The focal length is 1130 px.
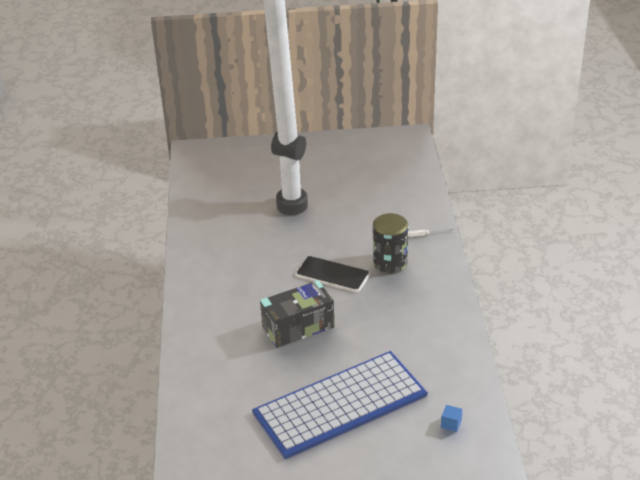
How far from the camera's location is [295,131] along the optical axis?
8.033 feet

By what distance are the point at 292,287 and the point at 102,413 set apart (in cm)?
89.4

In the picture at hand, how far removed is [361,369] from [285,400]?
162mm

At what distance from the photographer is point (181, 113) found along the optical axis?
277.7cm

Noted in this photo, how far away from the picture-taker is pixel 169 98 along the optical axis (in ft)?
9.02

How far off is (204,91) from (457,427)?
44.25 inches

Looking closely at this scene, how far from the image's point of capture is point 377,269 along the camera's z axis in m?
2.40

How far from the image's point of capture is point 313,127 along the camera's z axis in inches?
111.40

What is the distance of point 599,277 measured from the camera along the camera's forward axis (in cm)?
337.3

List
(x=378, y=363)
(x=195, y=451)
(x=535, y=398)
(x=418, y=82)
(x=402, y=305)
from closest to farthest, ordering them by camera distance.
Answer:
(x=195, y=451) < (x=378, y=363) < (x=402, y=305) < (x=418, y=82) < (x=535, y=398)

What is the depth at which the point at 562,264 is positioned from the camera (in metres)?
3.42

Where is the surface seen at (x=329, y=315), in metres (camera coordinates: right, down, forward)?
(0.019, 0.149, 2.242)

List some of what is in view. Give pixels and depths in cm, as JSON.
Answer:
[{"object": "keyboard", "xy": [338, 404], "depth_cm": 208.6}, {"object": "phone", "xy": [333, 274], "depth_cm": 238.6}]

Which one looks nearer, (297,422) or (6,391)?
(297,422)

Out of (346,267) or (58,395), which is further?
(58,395)

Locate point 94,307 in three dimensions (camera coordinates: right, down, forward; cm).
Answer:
(-66.4, 19.9, 333.6)

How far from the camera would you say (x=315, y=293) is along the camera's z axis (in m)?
2.24

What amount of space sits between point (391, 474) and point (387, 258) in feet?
1.77
